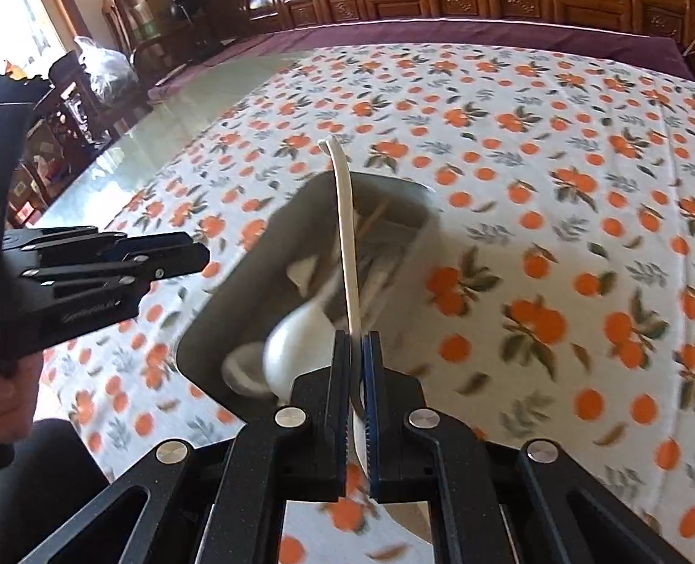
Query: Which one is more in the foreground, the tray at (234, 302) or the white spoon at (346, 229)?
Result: white spoon
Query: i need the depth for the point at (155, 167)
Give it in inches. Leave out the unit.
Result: 22.7
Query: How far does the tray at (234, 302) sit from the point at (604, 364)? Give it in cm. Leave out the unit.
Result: 27.3
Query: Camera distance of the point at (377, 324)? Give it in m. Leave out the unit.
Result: 0.226
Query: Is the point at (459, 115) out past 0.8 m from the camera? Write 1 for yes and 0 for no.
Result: 0
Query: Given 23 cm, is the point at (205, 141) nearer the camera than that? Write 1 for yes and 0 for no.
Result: 0
